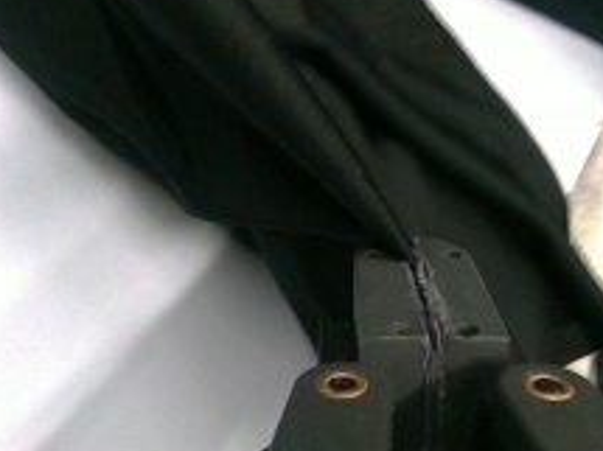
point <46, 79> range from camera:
15.1 centimetres.
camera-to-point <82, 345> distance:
13.9 centimetres.
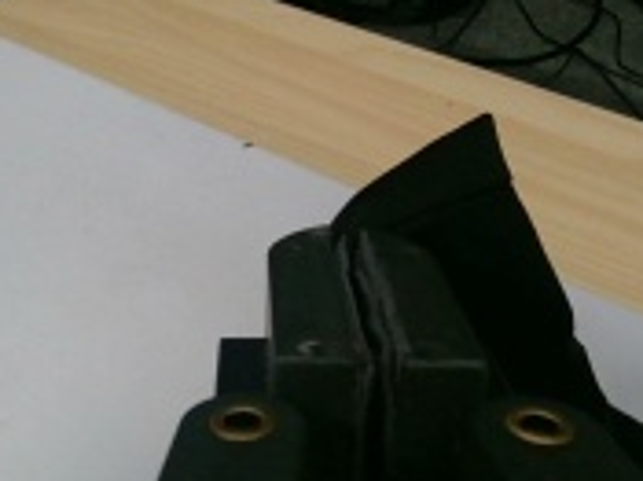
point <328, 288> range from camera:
9.3 centimetres.
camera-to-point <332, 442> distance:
7.9 centimetres.
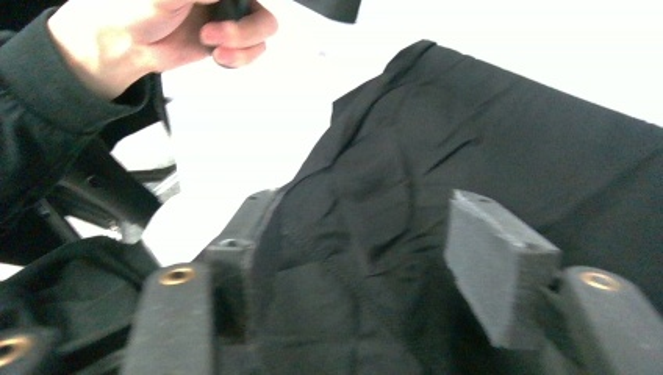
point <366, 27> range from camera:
25.3 centimetres.
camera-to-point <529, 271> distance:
6.7 centimetres.
